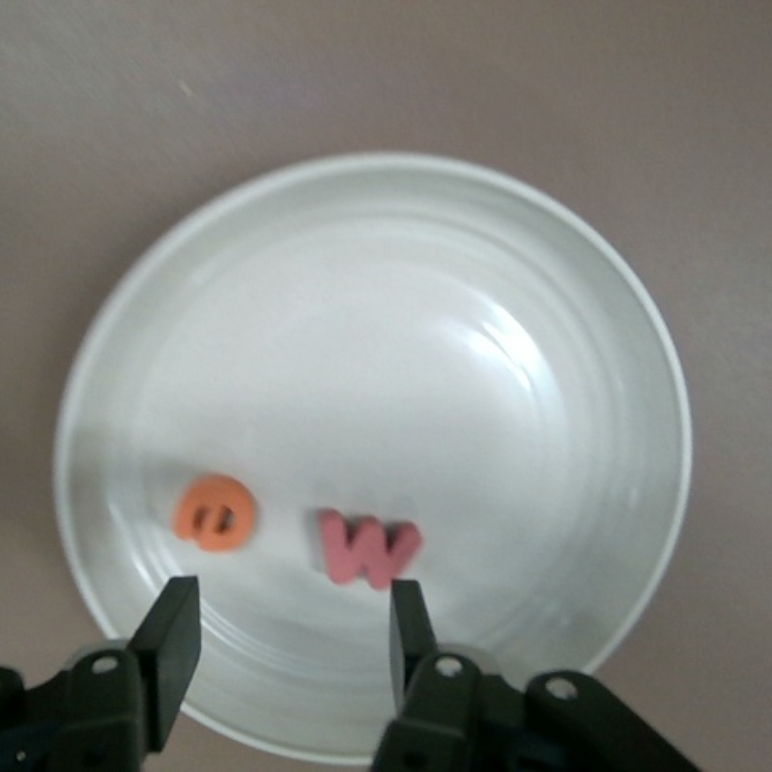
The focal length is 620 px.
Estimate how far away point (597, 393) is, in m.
0.208
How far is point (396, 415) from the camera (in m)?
0.210
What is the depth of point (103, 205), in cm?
19.5
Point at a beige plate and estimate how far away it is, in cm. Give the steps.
Pixel: (496, 324)
Edge pixels: (71, 570), (665, 326)
Size in the image = sqrt((665 - 71)^2 + (570 - 326)^2) = 642 px
True size: about 19.7 cm
Distance = focal length * true size / size in the image = 620 * 19.7 / 642 = 19.0 cm
